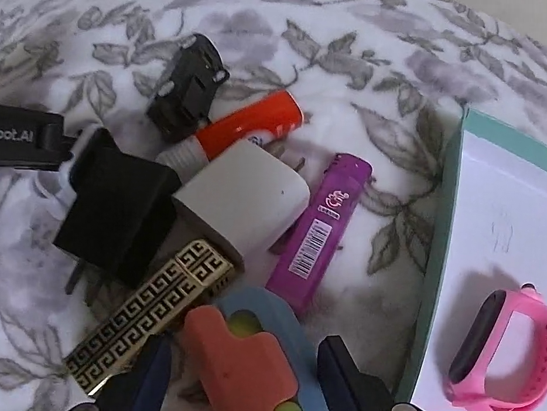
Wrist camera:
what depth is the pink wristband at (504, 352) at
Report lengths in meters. The pink wristband at (504, 352) sits about 0.123 meters away.
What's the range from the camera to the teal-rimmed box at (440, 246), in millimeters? Somewhere near 129 millimeters.
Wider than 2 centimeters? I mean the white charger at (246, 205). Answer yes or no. Yes
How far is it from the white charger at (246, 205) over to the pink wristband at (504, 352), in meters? Close to 0.131 meters.
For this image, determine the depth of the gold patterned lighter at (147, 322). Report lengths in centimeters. About 13.4 centimeters from the camera.
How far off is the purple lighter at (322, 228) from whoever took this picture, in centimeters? Looks like 14.9 centimeters.
